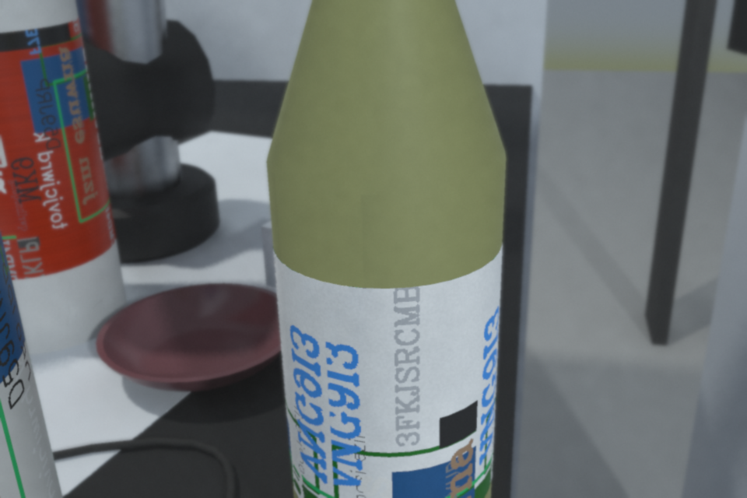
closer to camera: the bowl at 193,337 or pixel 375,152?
pixel 375,152
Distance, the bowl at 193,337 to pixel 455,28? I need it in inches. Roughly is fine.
10 inches
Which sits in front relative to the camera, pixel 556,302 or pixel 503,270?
pixel 503,270
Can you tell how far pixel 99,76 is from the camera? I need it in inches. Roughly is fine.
17 inches
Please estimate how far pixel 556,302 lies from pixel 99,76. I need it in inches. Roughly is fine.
65 inches
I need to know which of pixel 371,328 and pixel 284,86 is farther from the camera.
pixel 284,86
